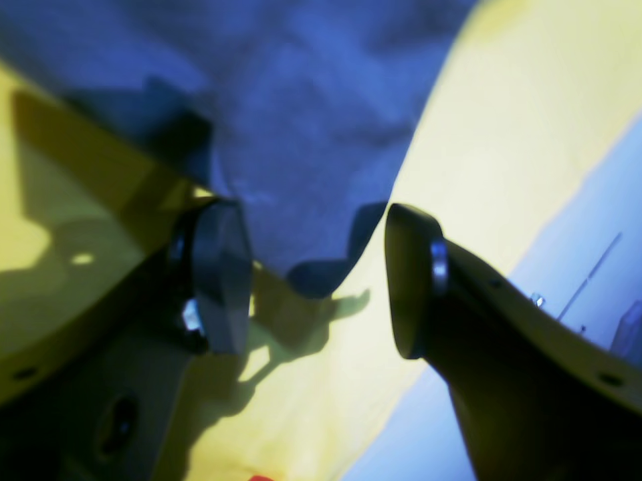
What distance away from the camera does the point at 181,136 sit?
0.352 ft

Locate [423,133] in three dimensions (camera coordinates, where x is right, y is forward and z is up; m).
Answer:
(0.045, 0.163, 0.047)

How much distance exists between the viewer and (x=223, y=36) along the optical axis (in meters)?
0.102

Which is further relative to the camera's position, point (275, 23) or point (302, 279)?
point (302, 279)

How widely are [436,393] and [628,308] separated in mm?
495

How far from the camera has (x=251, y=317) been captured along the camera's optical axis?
0.501 feet

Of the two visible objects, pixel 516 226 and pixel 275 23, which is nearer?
pixel 275 23

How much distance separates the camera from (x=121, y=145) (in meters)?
0.100

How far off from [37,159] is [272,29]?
0.073m

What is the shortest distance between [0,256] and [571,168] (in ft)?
1.031

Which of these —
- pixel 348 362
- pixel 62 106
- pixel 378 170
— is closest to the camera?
pixel 62 106

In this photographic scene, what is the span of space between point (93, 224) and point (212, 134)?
0.143 feet

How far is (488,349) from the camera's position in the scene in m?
0.071

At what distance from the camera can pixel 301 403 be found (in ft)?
0.654

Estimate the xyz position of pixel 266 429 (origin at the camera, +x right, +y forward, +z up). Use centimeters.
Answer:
(-2.9, 19.2, -10.0)

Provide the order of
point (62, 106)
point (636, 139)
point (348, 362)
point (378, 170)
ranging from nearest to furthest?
point (62, 106) < point (378, 170) < point (348, 362) < point (636, 139)

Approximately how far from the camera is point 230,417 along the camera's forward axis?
0.567 ft

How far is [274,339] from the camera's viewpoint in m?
0.167

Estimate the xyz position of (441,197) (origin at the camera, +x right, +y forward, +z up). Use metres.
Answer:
(0.062, 0.191, 0.022)

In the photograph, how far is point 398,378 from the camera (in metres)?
0.251

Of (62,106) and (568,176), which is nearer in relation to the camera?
(62,106)

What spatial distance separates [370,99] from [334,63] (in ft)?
0.059

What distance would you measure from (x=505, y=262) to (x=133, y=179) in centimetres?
24.9
